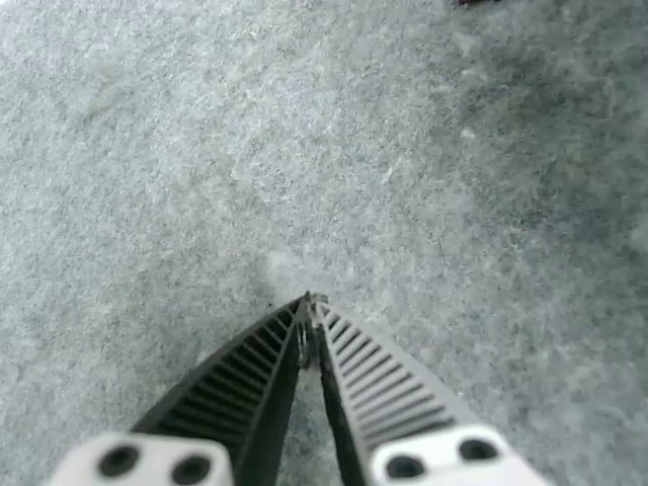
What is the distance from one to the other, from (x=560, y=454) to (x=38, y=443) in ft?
0.696

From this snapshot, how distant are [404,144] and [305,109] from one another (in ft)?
0.168

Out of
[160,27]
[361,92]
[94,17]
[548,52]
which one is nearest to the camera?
[548,52]

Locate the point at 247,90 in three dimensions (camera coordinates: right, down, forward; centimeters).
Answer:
(-3.7, -7.4, 22.1)

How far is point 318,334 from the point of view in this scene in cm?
11.9

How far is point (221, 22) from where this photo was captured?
0.800 ft

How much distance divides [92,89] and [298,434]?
229mm

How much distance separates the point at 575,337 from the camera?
0.139 meters

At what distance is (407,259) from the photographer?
16.5 centimetres

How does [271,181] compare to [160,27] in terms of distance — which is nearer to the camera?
[271,181]

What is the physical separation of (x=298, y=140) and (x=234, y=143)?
0.034 m

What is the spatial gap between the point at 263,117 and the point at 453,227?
10.3 cm

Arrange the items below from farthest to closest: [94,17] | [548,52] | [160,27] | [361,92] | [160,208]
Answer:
[94,17]
[160,27]
[160,208]
[361,92]
[548,52]

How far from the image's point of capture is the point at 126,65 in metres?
0.264

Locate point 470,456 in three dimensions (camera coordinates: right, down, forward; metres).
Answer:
(0.024, 0.035, 0.075)

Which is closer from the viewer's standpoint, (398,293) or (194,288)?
(398,293)

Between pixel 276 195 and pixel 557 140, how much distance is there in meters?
0.108

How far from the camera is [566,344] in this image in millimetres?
139

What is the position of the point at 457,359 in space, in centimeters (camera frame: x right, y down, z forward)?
(4.4, 3.8, 14.9)

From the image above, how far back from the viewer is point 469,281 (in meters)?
0.155

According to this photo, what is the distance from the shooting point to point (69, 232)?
0.787 ft

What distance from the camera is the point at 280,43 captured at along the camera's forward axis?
8.74 inches

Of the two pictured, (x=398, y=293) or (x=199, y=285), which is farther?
(x=199, y=285)
